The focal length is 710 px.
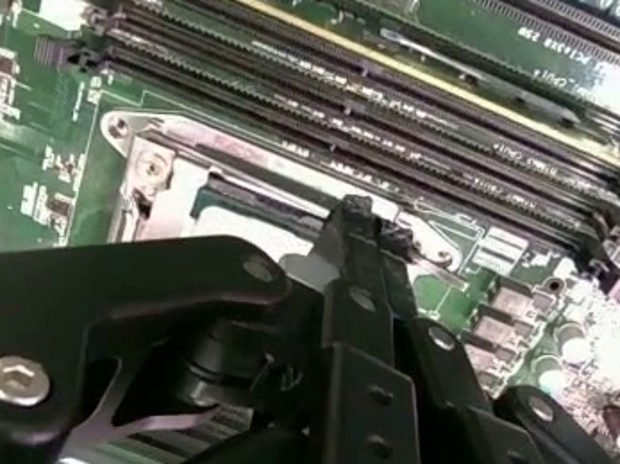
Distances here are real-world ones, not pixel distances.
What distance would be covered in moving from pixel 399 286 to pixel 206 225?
7.2 centimetres

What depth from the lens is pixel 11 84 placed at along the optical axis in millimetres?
187

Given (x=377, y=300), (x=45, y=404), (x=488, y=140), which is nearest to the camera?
(x=45, y=404)

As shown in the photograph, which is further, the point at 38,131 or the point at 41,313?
the point at 38,131

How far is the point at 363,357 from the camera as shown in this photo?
96 millimetres

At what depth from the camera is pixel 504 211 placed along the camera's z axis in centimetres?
18.4

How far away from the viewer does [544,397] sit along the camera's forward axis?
123 mm

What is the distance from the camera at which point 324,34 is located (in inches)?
5.57

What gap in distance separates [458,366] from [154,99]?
110mm

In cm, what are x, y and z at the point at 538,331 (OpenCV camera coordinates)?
(6.6, 2.9, 20.3)

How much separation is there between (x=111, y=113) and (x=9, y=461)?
133mm

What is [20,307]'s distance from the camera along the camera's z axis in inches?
3.13

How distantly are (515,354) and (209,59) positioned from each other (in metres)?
0.119

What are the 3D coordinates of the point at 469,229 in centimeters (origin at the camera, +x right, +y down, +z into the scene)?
(4.3, 0.0, 19.1)

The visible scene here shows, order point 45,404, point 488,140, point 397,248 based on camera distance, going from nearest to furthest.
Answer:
point 45,404
point 397,248
point 488,140

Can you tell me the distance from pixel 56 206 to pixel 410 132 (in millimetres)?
100

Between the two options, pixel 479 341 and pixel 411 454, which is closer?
pixel 411 454

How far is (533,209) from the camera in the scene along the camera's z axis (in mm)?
187

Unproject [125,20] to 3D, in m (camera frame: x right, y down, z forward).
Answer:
(-0.044, -0.050, 0.172)

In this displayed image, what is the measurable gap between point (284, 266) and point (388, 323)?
23 millimetres

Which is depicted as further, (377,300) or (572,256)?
(572,256)

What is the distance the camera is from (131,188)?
0.628 ft

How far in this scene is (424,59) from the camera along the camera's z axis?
170 millimetres
